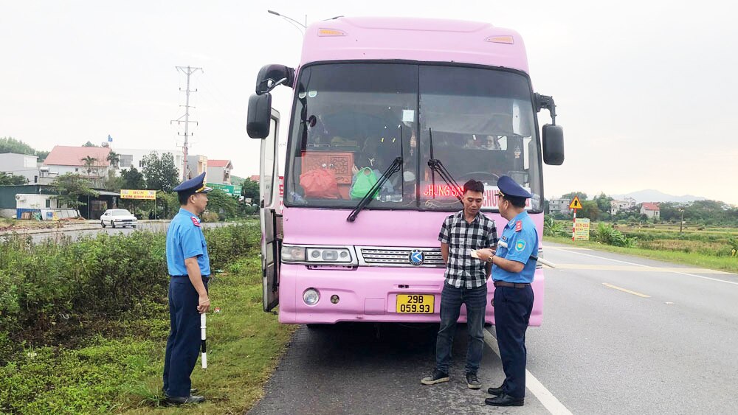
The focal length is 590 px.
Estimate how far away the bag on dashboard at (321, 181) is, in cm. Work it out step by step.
Edge pixels: (299, 183), (337, 183)
Actual size ≈ 34.5 cm
Size in pixels = 337 - 299 = 38 px
Depth = focal length × actual size / size in pixels = 590 × 34.5 / 38 = 535.7 cm
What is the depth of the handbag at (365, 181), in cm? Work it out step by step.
Edge pixels: (373, 170), (350, 198)
Actual size ≈ 33.1 cm
Size in pixels = √((373 - 350)² + (198 - 170)²) = 36 px
Depth = focal length × actual size / size in pixels = 590 × 33.1 / 36 = 542.5 cm
